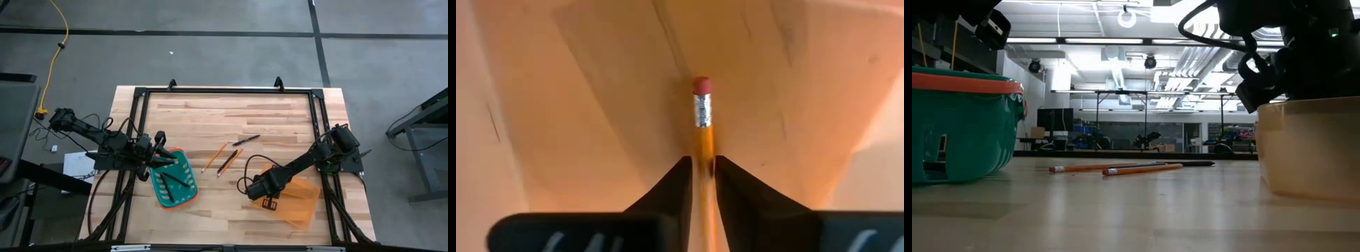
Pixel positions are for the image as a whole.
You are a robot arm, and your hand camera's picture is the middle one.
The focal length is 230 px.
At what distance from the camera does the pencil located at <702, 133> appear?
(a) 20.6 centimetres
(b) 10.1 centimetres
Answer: (b) 10.1 centimetres
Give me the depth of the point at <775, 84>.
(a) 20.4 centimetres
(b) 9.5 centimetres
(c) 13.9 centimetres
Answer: (b) 9.5 centimetres
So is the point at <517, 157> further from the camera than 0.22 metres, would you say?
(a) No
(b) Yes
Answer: (a) No
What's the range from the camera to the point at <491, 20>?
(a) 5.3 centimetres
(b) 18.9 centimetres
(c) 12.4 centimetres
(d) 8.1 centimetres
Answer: (d) 8.1 centimetres
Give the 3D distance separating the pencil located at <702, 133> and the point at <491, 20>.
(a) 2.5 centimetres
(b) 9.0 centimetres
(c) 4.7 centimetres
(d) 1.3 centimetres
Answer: (b) 9.0 centimetres
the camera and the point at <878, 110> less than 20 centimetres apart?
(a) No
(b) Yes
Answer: (b) Yes
